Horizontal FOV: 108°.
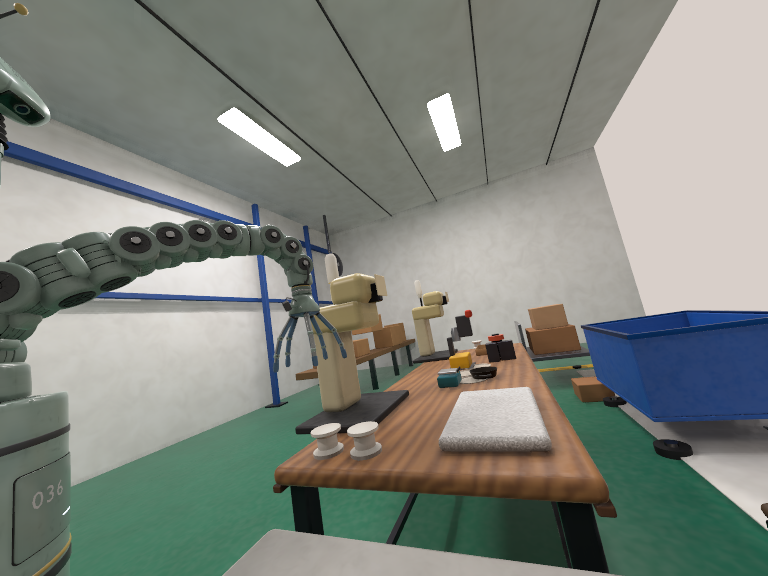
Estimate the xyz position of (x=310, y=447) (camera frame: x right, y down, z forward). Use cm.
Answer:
(-23.7, 51.4, 89.7)

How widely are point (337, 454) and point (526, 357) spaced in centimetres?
141.8

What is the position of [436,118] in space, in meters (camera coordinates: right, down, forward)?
(0.870, -2.808, 4.606)

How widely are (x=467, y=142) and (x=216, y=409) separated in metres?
6.742

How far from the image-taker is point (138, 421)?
145.72 inches

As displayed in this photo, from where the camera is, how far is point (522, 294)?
6.945 meters

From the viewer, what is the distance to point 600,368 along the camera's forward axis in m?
2.625

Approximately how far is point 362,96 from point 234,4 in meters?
1.752

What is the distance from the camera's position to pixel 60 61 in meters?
2.946

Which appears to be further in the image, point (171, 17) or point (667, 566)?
point (171, 17)

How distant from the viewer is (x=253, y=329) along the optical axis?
18.725ft

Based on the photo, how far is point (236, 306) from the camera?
17.901 feet

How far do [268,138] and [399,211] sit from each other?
14.942 feet

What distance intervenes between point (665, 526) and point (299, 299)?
6.300ft

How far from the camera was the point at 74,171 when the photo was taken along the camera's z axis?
3.542m

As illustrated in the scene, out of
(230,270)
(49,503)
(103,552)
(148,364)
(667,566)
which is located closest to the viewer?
(49,503)

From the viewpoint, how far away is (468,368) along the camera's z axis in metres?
1.720

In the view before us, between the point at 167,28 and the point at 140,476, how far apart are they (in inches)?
184.57

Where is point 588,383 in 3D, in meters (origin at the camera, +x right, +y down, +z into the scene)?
(2.136, 0.997, 2.904)

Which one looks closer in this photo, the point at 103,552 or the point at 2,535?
the point at 2,535

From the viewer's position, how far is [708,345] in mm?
1706

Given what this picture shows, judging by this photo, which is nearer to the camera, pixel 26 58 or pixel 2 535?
pixel 2 535

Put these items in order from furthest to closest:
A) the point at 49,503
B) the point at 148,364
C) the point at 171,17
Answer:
the point at 148,364
the point at 171,17
the point at 49,503
